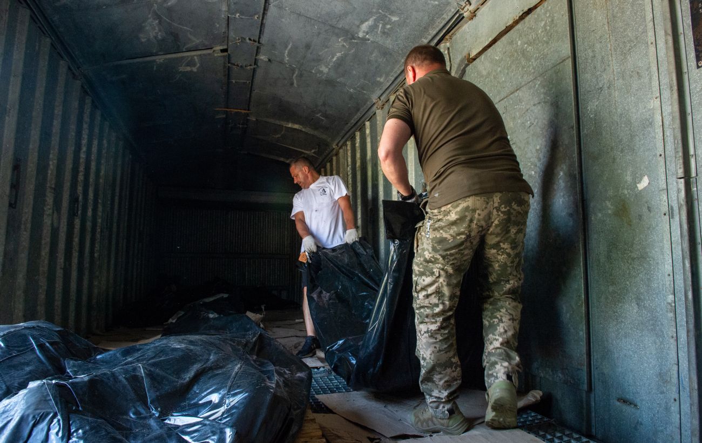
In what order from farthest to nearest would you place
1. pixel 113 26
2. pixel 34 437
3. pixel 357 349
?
1. pixel 113 26
2. pixel 357 349
3. pixel 34 437

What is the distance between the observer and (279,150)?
646cm

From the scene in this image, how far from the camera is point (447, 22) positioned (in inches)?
118

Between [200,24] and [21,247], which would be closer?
[21,247]

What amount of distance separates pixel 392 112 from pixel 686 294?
52.1 inches

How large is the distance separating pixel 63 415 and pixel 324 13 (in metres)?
2.90

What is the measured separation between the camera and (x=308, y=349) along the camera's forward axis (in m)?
3.32

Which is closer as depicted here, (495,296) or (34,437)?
(34,437)

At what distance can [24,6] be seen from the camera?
2656mm

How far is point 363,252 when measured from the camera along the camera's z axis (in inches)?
129

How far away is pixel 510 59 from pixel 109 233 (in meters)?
4.42

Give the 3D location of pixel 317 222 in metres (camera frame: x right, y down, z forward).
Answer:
(-0.31, 0.01, 4.07)

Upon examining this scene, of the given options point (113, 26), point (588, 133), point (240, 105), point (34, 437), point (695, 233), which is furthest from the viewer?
point (240, 105)

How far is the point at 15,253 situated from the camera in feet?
8.87

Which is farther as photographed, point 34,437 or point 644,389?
point 644,389

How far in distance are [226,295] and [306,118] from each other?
2210mm

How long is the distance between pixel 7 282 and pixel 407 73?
2.63 meters

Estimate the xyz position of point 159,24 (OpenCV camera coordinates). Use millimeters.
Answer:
(-1433, -1474, 3307)

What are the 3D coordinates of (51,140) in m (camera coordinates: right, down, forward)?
(-2.15, -0.58, 3.17)

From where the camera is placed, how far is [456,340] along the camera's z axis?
2180 millimetres

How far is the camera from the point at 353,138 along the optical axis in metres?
5.01

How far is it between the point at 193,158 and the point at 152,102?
2.26 metres

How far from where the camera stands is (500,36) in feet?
8.31
